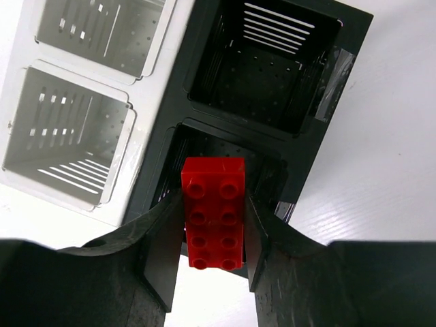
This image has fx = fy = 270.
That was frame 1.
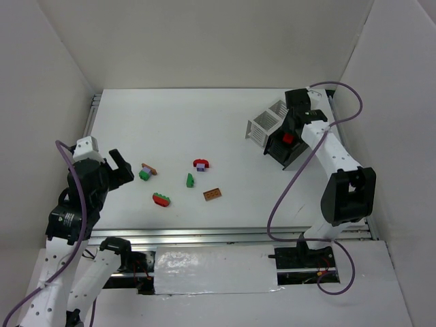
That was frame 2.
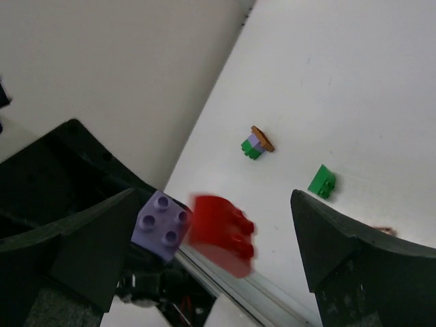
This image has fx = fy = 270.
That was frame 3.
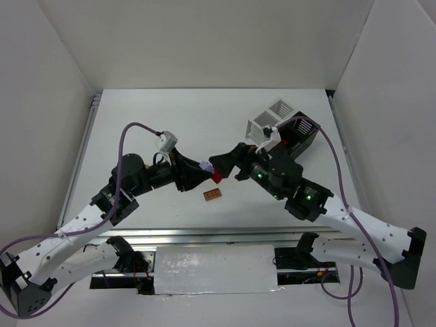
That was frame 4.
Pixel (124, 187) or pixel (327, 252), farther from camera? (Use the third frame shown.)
Pixel (124, 187)
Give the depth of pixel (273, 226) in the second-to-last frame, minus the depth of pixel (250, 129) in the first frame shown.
30.2 centimetres
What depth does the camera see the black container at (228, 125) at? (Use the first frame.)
Roughly 17.2 centimetres
